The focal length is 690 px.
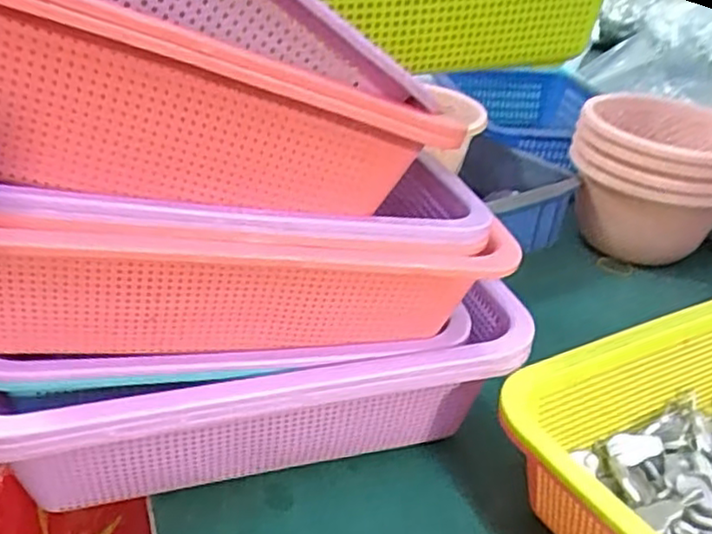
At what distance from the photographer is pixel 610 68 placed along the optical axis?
3.023 feet

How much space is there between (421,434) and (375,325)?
95 millimetres

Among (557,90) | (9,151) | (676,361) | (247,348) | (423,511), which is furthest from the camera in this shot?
(557,90)

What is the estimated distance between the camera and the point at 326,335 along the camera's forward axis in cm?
35.3

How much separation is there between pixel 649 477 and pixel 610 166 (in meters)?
0.305

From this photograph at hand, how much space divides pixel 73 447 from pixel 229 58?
0.606ft

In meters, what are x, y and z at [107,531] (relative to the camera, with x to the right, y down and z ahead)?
(-0.212, 0.226, 0.579)

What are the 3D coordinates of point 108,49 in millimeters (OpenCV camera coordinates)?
(-87, -76, 238)

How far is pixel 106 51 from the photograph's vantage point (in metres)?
0.239

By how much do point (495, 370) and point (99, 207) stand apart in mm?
214

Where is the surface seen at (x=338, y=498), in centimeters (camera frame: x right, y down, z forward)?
(-1.0, 12.9, 38.3)

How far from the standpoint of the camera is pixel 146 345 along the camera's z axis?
0.327m

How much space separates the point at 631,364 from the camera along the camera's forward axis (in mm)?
409

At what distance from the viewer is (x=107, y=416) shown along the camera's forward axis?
11.86 inches

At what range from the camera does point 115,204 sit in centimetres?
27.1

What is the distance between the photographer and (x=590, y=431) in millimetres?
400

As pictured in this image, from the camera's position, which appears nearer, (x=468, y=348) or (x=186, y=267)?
(x=186, y=267)

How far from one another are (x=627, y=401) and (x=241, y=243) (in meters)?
0.258

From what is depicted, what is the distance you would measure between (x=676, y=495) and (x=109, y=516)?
447 mm

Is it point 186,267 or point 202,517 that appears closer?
point 186,267

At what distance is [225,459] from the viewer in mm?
362

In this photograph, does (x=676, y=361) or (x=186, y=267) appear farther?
(x=676, y=361)

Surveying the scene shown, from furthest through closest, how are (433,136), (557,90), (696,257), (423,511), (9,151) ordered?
1. (557,90)
2. (696,257)
3. (423,511)
4. (433,136)
5. (9,151)
